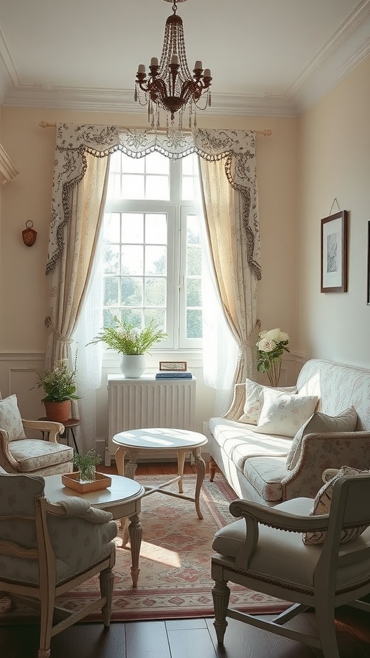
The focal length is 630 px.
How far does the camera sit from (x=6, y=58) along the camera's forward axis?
4.87 metres

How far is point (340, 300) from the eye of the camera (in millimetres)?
4913

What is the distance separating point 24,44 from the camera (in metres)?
4.66

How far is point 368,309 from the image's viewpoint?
4369mm

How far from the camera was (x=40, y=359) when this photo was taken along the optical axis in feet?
18.9

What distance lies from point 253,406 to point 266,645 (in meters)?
2.54

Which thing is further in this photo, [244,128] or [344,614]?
[244,128]

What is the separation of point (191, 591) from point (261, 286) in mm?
3384

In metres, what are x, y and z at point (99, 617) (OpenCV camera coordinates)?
(-0.40, 1.33, 2.90)

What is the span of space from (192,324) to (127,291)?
702 millimetres

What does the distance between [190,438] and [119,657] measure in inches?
76.4

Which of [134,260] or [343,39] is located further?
[134,260]

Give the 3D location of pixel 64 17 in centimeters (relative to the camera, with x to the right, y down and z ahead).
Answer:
(-81, -208, 425)

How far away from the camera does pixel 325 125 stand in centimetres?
525

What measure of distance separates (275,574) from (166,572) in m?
1.05

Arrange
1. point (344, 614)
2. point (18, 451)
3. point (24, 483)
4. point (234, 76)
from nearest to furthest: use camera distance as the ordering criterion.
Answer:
1. point (24, 483)
2. point (344, 614)
3. point (18, 451)
4. point (234, 76)

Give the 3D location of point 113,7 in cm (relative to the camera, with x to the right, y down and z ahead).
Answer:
(-46, -207, 411)

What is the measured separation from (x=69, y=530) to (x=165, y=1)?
3.23 metres

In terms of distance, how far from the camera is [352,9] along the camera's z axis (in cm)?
408

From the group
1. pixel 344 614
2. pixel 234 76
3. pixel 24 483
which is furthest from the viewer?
pixel 234 76

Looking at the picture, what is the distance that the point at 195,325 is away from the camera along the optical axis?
6.12 m

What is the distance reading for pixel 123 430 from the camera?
18.9 ft
